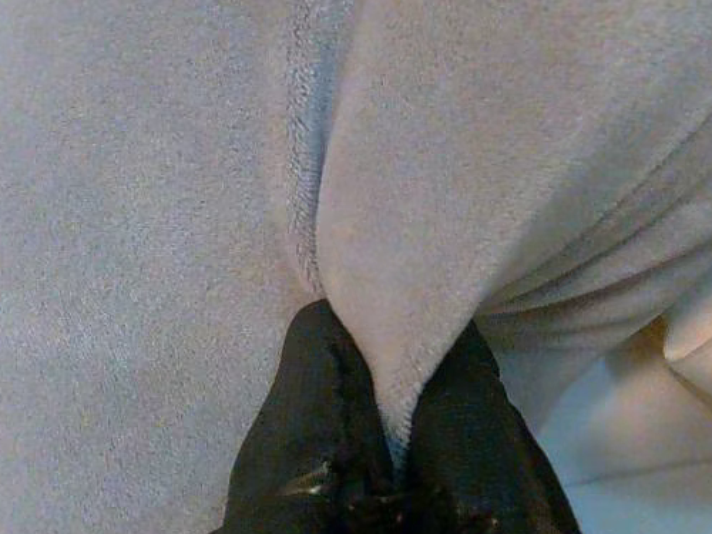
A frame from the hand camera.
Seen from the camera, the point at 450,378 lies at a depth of 65 mm.
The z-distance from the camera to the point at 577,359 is 114 mm.
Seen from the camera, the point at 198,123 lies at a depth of 106 mm.
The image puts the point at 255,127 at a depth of 100 mm.
